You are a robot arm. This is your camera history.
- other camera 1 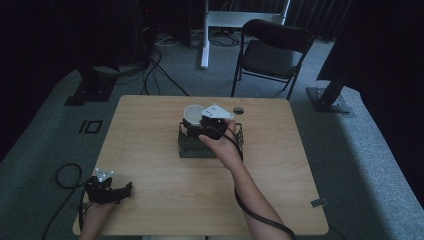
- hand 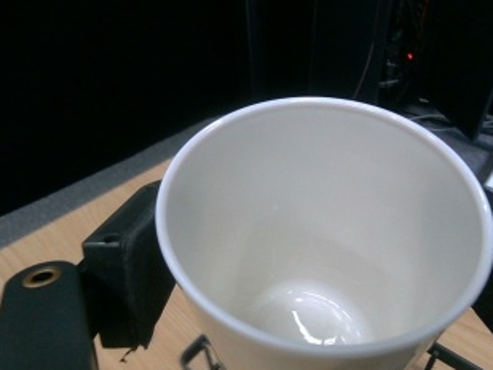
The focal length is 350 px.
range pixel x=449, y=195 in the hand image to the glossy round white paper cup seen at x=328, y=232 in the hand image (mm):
51
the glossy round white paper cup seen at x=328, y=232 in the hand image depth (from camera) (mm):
124
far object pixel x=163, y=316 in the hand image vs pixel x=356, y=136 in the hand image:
pixel x=163, y=316 in the hand image
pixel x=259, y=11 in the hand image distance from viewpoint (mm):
1229
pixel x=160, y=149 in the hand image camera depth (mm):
1235
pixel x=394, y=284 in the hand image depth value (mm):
103
